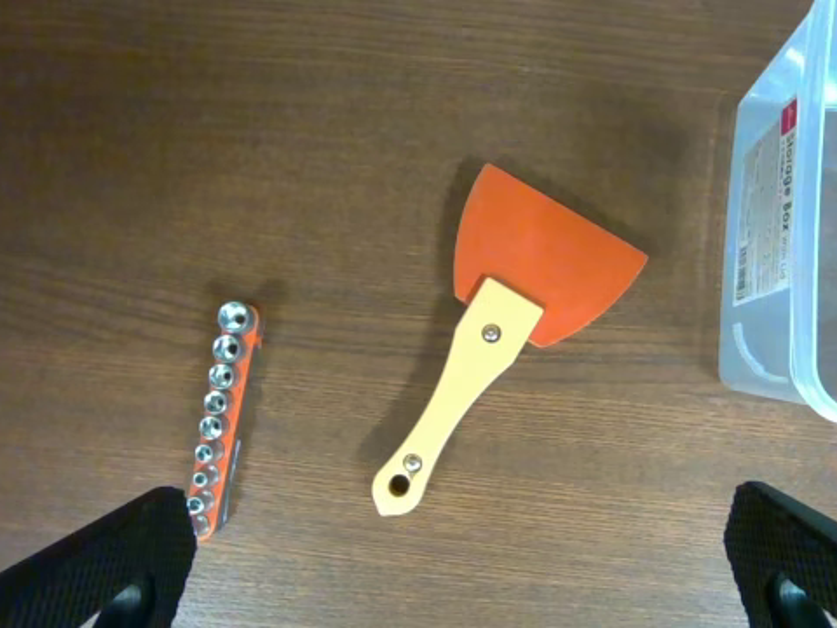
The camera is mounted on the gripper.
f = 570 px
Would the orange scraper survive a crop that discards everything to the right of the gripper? No
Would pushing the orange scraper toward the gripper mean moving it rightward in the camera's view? No
